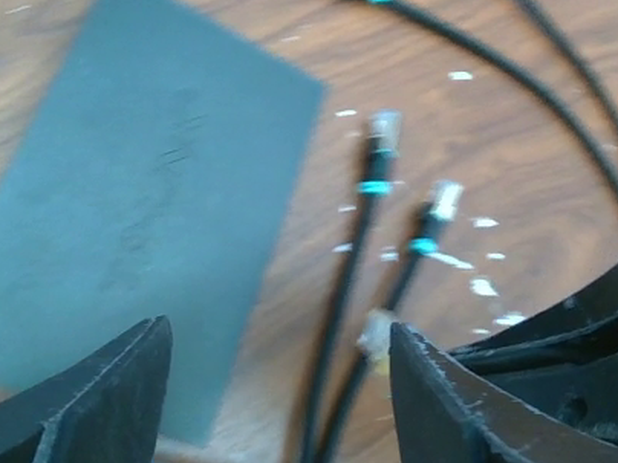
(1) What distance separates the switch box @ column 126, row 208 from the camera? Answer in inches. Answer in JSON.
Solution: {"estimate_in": 8.5}
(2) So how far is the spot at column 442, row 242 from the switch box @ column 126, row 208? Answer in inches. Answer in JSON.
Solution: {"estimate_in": 6.4}
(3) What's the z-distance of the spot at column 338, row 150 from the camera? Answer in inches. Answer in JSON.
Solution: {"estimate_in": 11.4}
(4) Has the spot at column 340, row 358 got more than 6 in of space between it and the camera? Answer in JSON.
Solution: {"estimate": true}
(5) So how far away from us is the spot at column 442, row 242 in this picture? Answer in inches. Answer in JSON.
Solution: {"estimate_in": 12.0}
